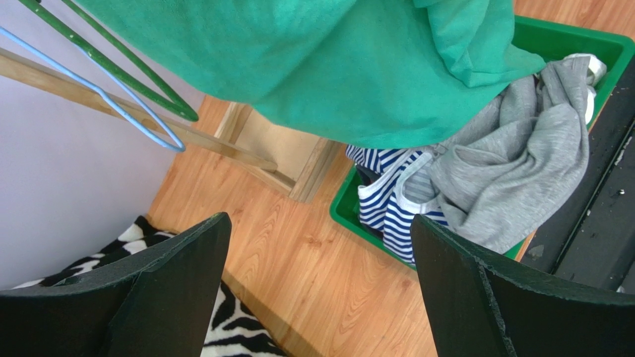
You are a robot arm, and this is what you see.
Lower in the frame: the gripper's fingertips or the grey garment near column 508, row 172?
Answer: the gripper's fingertips
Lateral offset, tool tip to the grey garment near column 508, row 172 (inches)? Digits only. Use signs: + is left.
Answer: -7.1
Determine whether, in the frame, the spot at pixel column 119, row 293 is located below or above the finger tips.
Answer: below
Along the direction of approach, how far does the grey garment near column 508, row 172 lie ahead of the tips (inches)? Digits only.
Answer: 5.0
